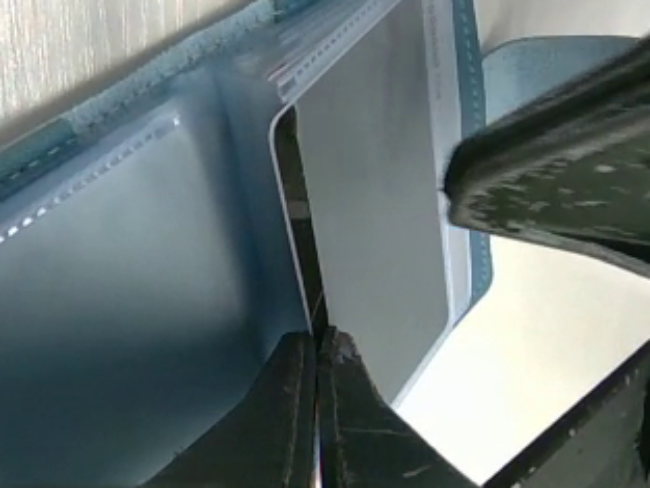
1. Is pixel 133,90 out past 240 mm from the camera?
no
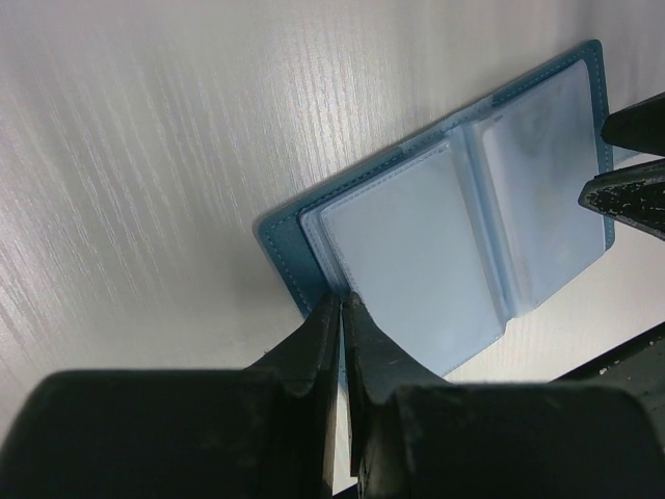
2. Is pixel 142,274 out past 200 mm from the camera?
no
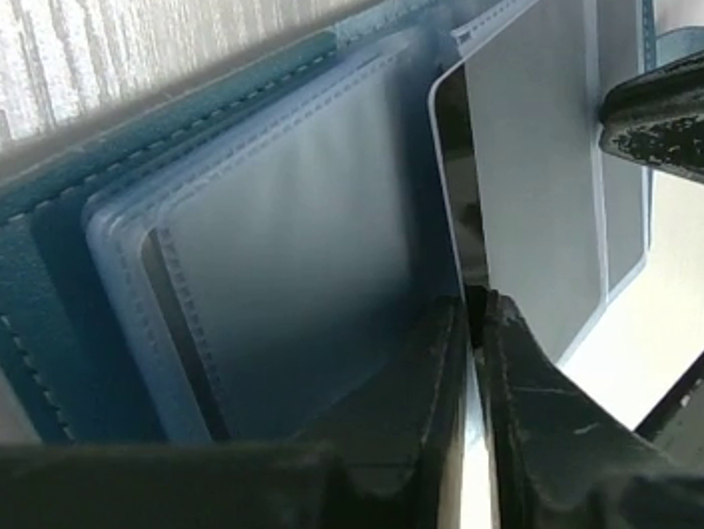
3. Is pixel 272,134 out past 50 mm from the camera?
yes
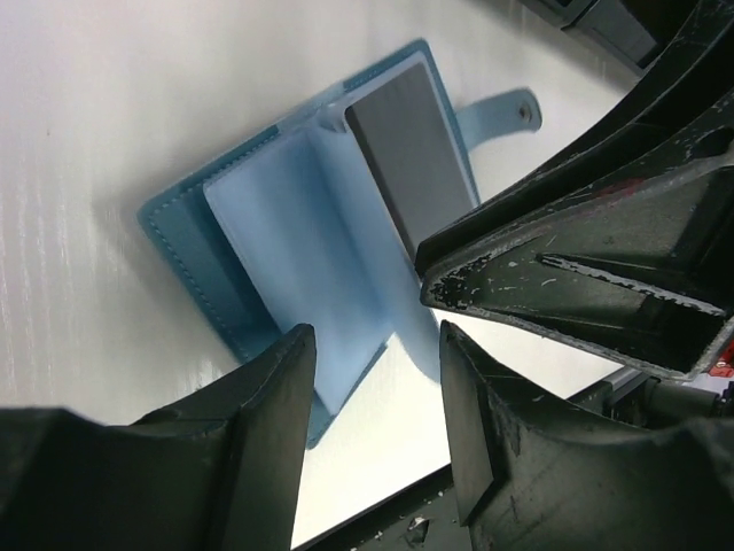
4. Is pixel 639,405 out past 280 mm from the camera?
yes
